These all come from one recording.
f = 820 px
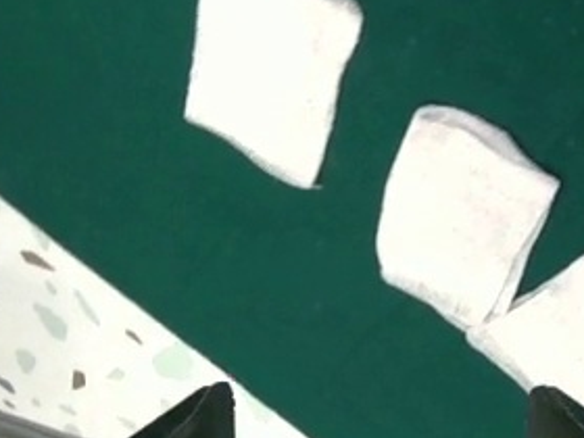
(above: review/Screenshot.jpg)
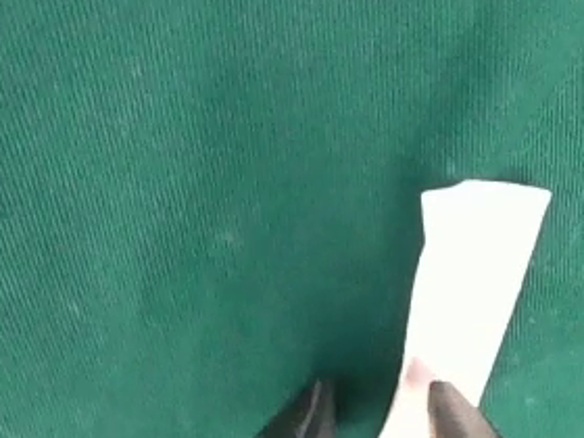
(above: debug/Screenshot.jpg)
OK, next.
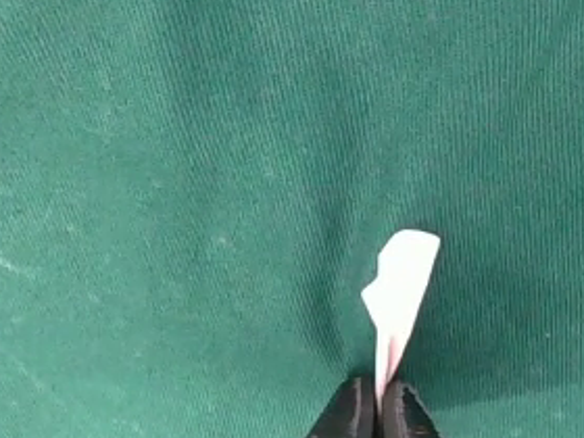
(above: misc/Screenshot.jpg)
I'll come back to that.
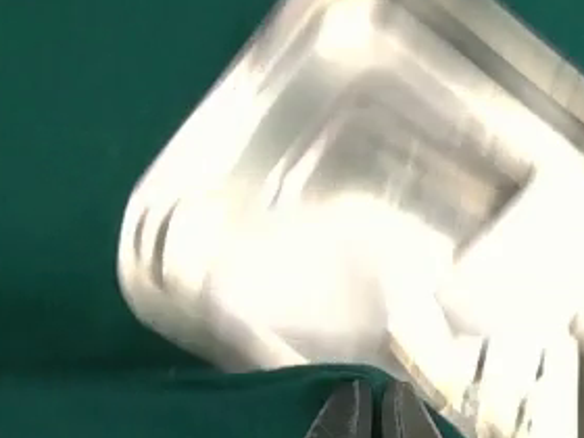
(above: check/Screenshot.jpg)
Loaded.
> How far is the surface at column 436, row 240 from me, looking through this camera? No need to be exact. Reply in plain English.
The camera is 34cm from the surface at column 436, row 240.
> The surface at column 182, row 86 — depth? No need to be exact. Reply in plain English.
About 34cm from the camera.
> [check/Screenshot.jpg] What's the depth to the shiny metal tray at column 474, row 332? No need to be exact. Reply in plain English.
Depth: 33cm.
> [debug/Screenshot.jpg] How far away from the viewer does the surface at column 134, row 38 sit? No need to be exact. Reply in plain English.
It's about 12cm away.
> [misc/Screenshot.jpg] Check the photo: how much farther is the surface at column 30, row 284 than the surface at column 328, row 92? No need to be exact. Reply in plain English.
Roughly 3cm.
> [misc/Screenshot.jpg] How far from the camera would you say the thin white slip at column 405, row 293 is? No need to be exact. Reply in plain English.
That's 13cm.
